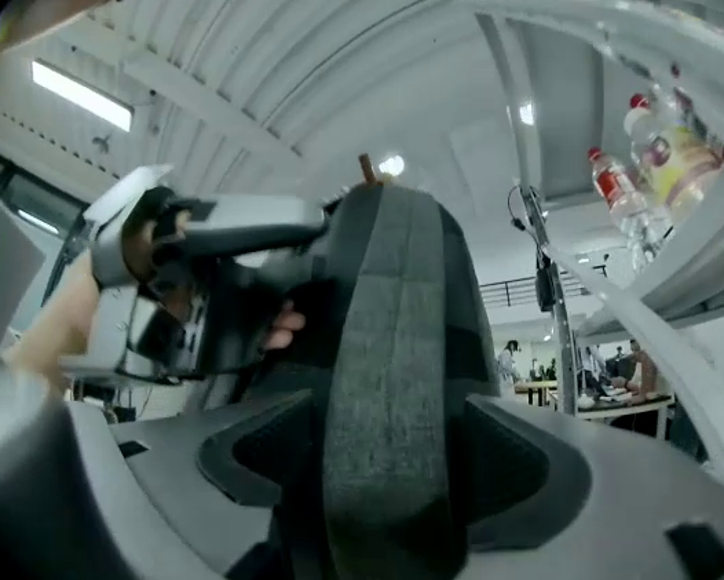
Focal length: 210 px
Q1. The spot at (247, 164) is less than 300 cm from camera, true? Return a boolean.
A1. True

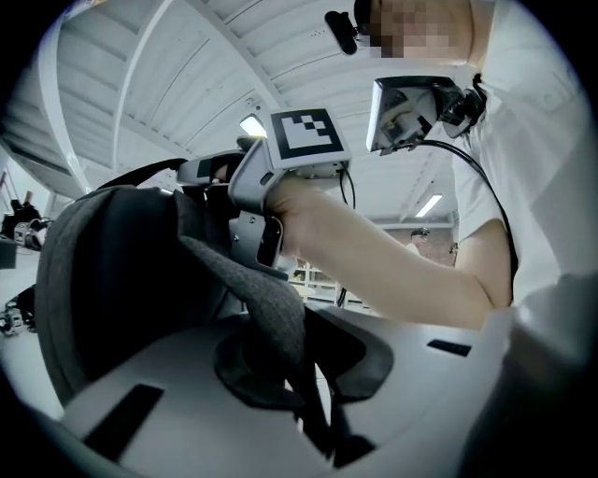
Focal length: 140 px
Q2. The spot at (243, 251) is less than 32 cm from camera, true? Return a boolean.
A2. True

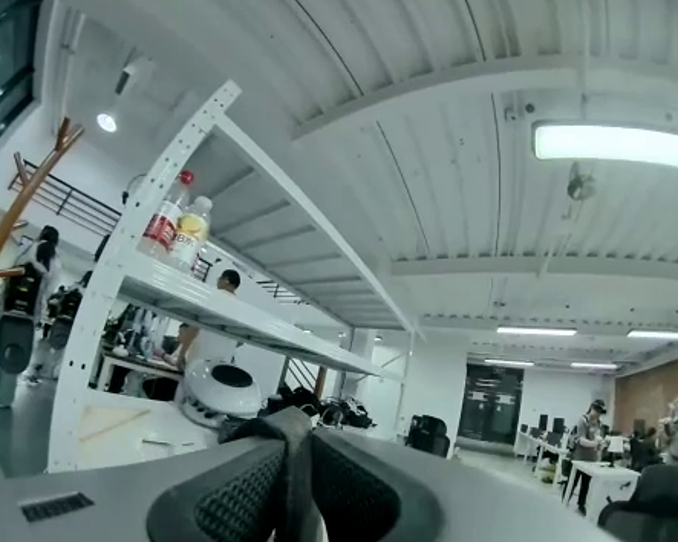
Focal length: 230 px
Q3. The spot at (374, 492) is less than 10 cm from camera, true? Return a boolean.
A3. True

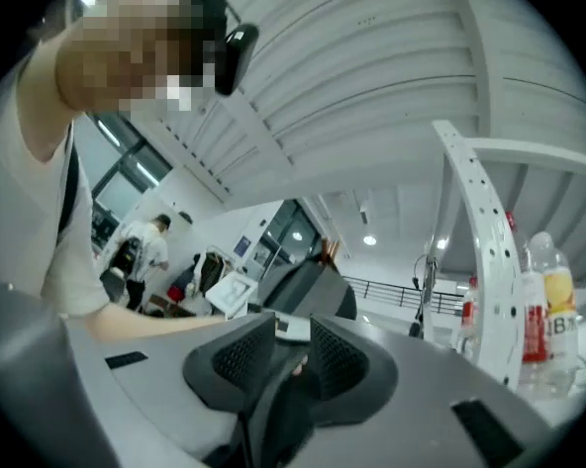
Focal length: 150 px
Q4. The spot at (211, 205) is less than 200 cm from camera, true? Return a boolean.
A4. False

